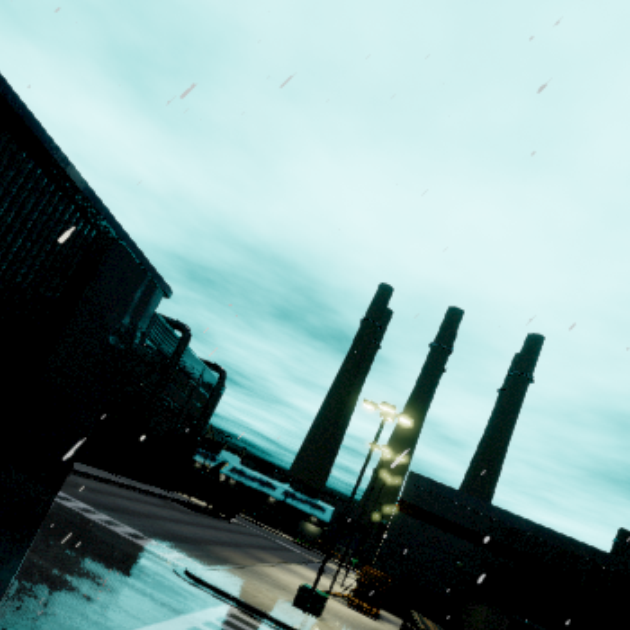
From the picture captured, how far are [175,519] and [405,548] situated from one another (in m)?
18.3

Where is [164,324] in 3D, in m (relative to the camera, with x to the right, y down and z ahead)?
(-14.65, 1.47, 54.86)

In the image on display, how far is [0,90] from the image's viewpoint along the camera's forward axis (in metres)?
3.05

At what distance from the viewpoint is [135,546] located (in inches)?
892

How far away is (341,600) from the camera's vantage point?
3584cm

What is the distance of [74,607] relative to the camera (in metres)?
11.9

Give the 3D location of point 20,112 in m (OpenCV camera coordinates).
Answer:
(-1.62, -1.07, 3.21)

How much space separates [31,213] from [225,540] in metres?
42.9

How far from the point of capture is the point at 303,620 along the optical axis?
22.1 m

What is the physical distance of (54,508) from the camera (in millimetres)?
22607

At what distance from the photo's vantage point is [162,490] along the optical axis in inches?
2480

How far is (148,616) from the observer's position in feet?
45.2

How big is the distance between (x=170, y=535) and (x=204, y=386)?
38.1 m

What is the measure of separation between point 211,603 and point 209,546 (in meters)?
16.6

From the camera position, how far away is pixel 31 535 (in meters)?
4.47

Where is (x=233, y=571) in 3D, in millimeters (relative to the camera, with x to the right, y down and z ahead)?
(-4012, 12576, 26342)
